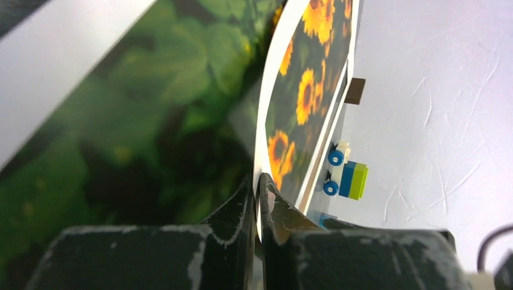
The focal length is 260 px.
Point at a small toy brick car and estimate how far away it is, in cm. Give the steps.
Location: (346, 182)
Edges: (332, 167), (367, 173)
Size in pixels = sqrt((367 - 332)**2 + (173 - 167)**2) = 36 px
Physical size ~ 6.2 cm
Distance = focal length * physical size / size in pixels = 260 * 6.2 / 36 = 44.8 cm
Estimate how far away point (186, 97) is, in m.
0.104
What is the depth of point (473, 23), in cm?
46.3
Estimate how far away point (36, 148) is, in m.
0.061
